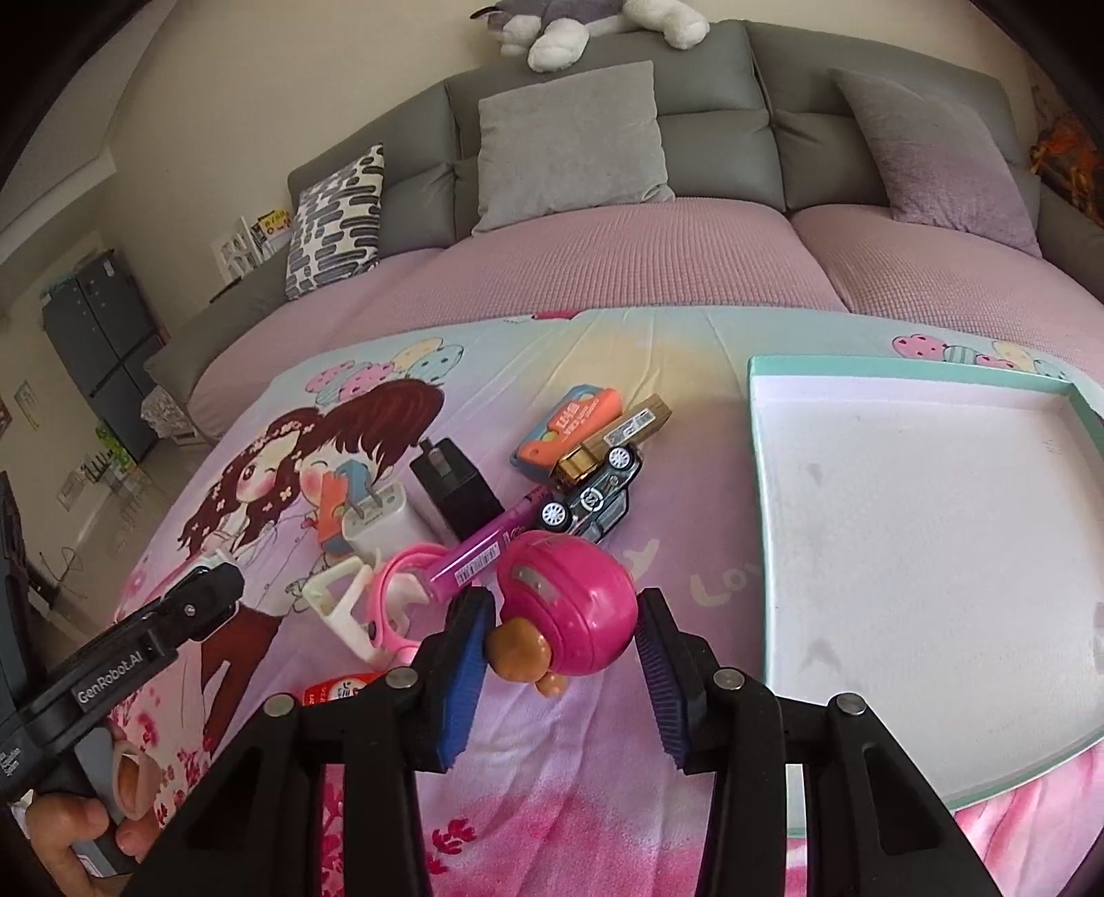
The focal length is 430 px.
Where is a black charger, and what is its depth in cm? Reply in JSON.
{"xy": [455, 497], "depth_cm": 19.3}
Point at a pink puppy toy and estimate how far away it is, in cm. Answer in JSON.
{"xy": [563, 604], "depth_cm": 10.0}
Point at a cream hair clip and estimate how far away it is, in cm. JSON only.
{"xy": [339, 600], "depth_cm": 17.2}
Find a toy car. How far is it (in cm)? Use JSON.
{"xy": [593, 494], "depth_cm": 19.4}
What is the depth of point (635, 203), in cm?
63.7
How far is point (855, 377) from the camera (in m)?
0.202
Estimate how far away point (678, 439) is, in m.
0.237
